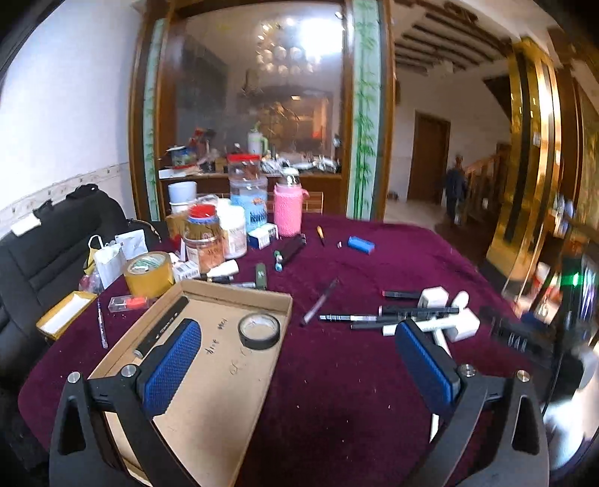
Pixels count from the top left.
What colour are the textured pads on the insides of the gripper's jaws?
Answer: The pads are blue.
Which object, the pink bottle at x=287, y=210 or the black marker at x=163, y=326, has more distance to the camera?
Answer: the pink bottle
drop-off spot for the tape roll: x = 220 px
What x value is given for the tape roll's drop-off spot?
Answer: 220 px
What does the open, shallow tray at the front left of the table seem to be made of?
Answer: Brown cardboard
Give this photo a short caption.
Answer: Robot gripper over a cluttered table
